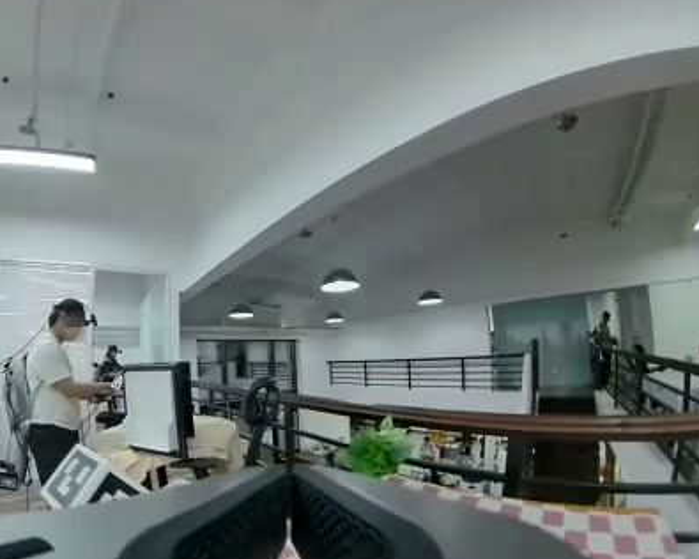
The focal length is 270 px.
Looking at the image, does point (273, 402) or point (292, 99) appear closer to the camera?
point (273, 402)

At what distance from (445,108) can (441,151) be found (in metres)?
0.201

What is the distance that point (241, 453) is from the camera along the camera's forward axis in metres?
1.418

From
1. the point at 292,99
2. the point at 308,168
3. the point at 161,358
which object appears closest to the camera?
the point at 308,168

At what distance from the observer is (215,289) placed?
5657 millimetres

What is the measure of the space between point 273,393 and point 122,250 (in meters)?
2.985

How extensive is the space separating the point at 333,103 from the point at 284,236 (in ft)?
3.172

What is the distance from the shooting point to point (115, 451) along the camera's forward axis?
85.0 cm

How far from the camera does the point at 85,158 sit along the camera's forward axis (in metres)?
1.472

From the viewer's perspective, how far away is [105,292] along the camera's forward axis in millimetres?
2388

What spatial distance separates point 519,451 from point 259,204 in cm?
214.5

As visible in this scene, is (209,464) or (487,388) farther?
(487,388)

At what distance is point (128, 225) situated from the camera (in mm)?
2631

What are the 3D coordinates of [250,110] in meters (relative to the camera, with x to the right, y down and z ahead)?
(-0.878, -1.702, 2.394)

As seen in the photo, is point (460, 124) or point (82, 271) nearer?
point (460, 124)

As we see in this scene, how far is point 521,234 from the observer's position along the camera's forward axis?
565.4 centimetres

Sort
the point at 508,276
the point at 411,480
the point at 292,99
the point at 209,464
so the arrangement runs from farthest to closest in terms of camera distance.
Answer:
the point at 508,276
the point at 292,99
the point at 209,464
the point at 411,480

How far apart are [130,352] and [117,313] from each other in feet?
1.752

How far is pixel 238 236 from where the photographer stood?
7.134 ft

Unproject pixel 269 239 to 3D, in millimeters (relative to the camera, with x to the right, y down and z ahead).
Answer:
(-603, -323, 2035)

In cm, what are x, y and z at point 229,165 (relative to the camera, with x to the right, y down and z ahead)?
(-116.4, -121.5, 253.7)

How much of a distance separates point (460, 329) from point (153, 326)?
6593 millimetres

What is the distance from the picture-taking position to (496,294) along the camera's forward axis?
5882 millimetres
